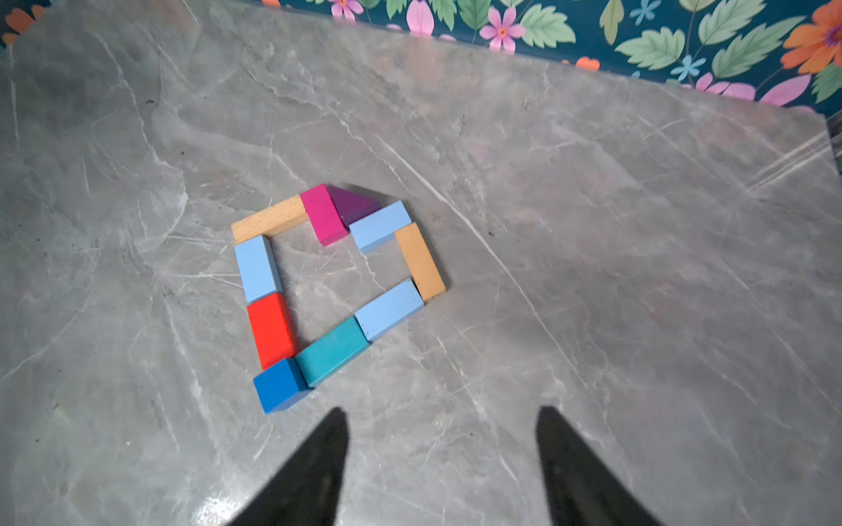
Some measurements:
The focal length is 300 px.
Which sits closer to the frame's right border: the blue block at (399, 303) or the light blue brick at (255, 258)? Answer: The blue block
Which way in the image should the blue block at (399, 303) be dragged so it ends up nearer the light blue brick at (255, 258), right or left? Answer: Left
